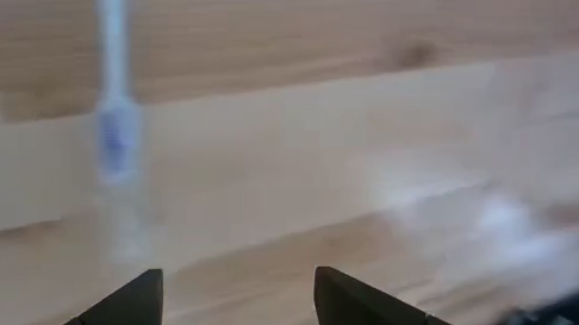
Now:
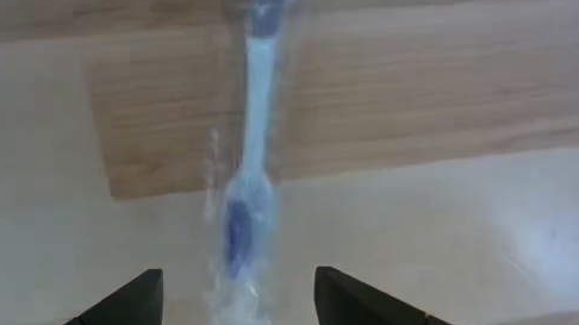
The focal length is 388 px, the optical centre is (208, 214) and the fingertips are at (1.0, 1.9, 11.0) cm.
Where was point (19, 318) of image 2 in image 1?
out of view
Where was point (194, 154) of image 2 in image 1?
[70, 81]
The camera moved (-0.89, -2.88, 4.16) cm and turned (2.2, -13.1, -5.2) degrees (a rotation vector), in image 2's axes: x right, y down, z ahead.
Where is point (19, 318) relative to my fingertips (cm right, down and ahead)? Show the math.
In image 1: out of view, so can't triangulate
Depth by eye: about 13.3 cm
Right of the camera = (x - centre x) * depth / focal length = (19 - 208) * 13.3 / 388 = -6.5 cm
Down from the camera = (y - centre y) * depth / focal length = (318 - 214) * 13.3 / 388 = 3.6 cm
From the fingertips = (right, down, depth) - fingertips = (-6.5, 3.6, 13.3) - (1.0, 1.9, 11.0) = (-7.5, 1.7, 2.3) cm
If I closed now, would that point be between the fingertips? no
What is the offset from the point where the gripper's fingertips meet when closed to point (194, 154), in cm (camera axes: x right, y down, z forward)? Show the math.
In image 1: (70, 81)
Lens distortion: small
With the camera's turn undone = (70, 81) rotated by (-2.2, 13.1, 5.2) degrees = (176, 96)
Shift in y = 96 - 154 = -58 px
Pixels from centre = 96 - 214 = -118 px
Depth = (focal length * move down - pixels from centre * move ahead) / shift = (388 * (-2.88) - (-118) * 4.16) / (-58) = (-1117.44 - (-490.88)) / (-58) = -626.56 / (-58) = 10.8 cm
Right of the camera = (x - centre x) * depth / focal length = (194 - 208) * 10.8 / 388 = -0.4 cm
Down from the camera = (y - centre y) * depth / focal length = (154 - 214) * 10.8 / 388 = -1.7 cm
From the fingertips = (right, down, depth) - fingertips = (-0.4, -1.7, 10.8) - (1.0, 1.9, 11.0) = (-1.4, -3.6, -0.2) cm
If I closed now, would that point be between the fingertips? no
